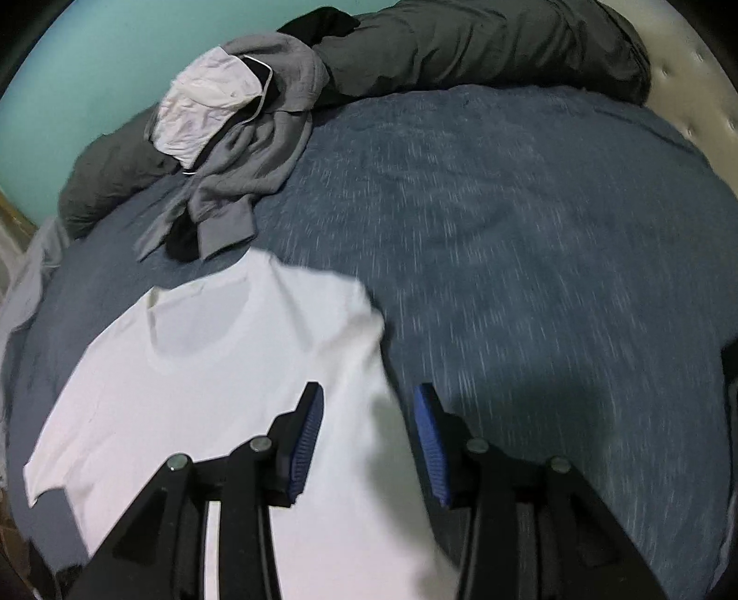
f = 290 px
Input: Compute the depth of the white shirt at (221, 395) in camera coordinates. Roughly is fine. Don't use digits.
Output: Twenty centimetres
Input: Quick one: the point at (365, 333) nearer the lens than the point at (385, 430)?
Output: No
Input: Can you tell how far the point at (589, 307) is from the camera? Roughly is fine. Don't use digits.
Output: Seventeen centimetres
